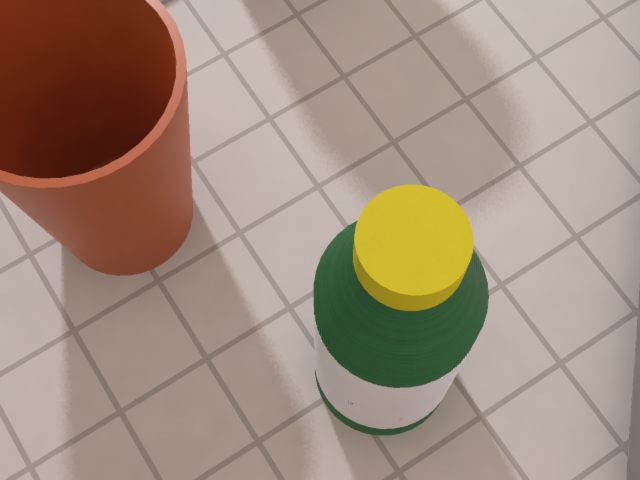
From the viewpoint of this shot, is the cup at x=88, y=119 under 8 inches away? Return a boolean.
False
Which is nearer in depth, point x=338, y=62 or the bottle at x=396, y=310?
The bottle at x=396, y=310.
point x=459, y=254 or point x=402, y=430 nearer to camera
Point x=459, y=254.
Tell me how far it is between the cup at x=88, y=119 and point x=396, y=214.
Around 6.8 inches.
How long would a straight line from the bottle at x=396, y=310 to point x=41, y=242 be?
Around 7.5 inches.
